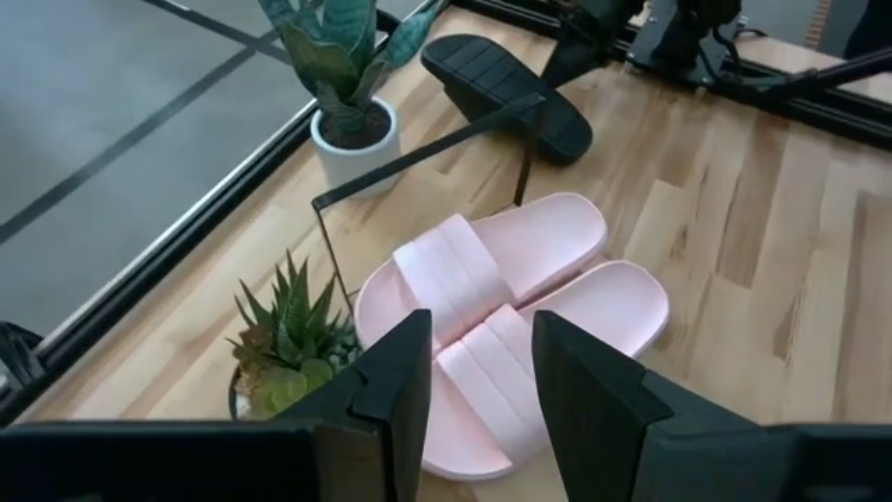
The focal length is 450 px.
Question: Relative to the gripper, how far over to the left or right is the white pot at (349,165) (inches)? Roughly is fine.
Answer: left by 5 inches

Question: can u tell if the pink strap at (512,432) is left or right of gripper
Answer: right

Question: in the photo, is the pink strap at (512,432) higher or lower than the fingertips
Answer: lower

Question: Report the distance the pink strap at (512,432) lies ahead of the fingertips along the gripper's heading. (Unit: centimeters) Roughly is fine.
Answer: 16 centimeters

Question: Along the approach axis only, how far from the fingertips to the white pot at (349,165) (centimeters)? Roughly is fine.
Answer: 39 centimeters

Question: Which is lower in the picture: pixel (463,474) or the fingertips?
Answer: pixel (463,474)

